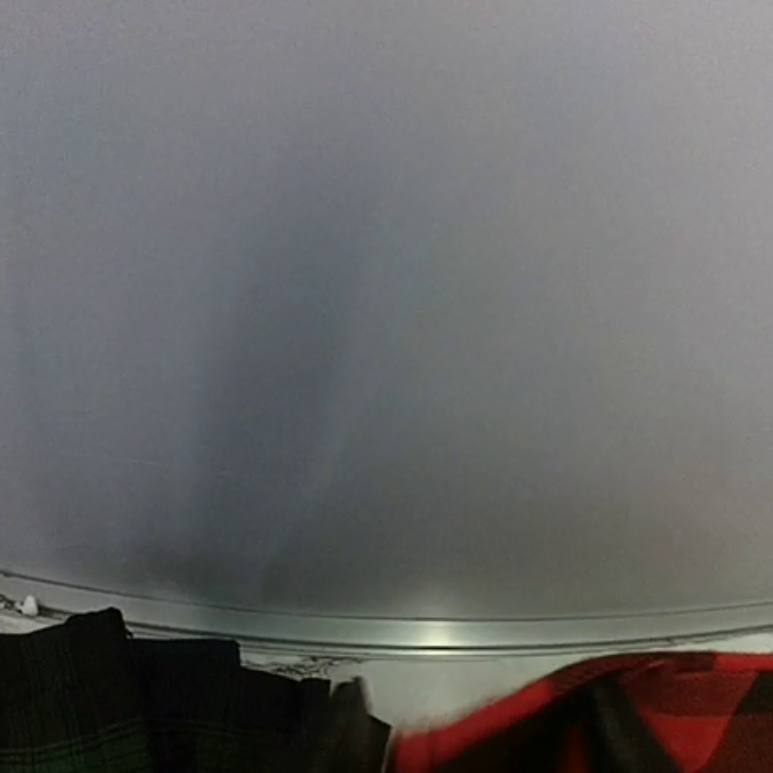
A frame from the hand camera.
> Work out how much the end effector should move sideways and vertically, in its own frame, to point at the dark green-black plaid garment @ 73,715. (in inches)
Go 8.6 in left and 6.8 in down.
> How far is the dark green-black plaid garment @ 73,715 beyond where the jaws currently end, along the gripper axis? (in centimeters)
Looks like 8.8 cm.
